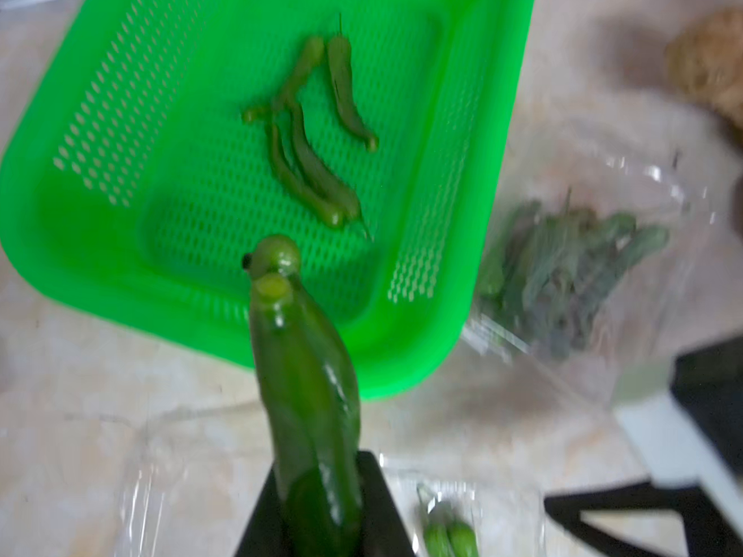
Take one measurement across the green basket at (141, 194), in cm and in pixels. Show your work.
True size ≈ 26.5 cm
Opposite edges: (47, 72), (498, 169)
Size in pixels = √((498 - 47)² + (169 - 72)²) = 461 px
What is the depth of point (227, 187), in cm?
30.5
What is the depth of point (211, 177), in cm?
30.6
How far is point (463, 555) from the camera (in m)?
0.244
